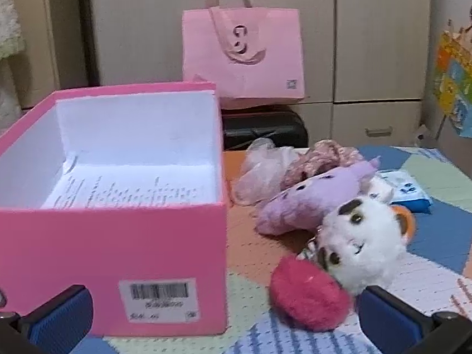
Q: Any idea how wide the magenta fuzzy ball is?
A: Best guess: 1.6 inches.
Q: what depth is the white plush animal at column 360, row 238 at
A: Somewhere near 11.0 inches.
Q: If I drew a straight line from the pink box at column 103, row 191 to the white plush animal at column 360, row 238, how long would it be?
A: It comes to 11.9 inches.
